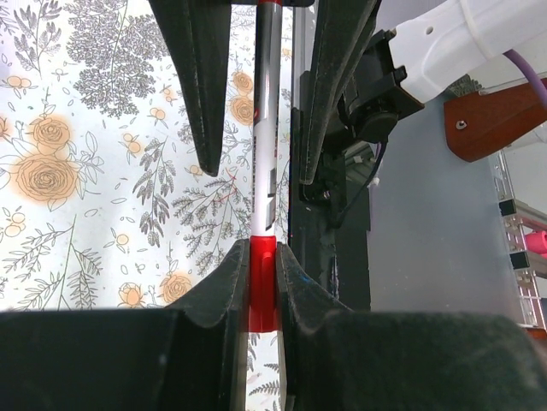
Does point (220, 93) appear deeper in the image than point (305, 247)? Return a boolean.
false
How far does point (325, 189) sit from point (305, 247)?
8.1 cm
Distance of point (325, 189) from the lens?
41.8 cm
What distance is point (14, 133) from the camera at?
26.7 cm
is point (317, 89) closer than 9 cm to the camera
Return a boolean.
false
